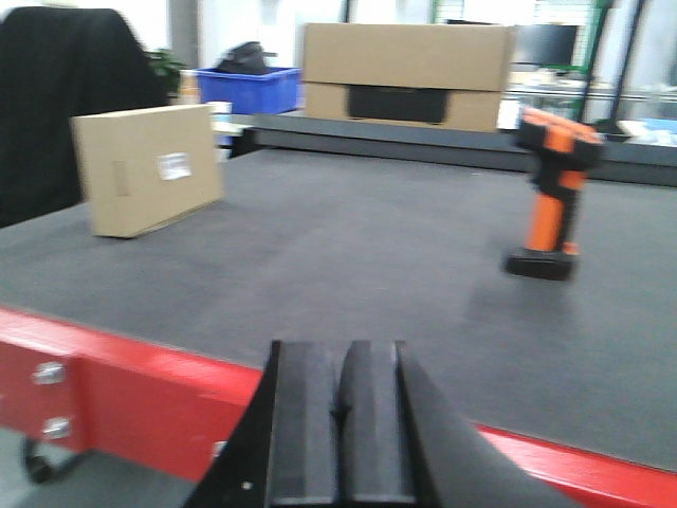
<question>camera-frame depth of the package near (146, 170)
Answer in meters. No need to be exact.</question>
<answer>Approx. 0.70 m.</answer>
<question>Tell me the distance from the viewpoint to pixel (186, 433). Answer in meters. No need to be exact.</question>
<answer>Approx. 0.37 m.</answer>
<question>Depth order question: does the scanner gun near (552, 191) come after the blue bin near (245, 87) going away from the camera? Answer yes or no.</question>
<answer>No.</answer>
